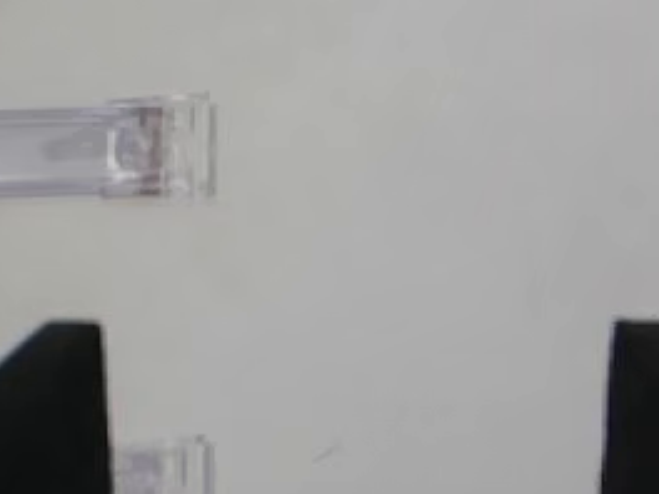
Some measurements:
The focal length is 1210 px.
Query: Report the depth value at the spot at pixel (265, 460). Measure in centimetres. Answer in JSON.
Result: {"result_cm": 37.1}
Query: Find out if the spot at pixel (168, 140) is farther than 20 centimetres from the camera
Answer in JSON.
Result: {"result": true}
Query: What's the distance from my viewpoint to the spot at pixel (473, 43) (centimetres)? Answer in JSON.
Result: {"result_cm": 45.2}
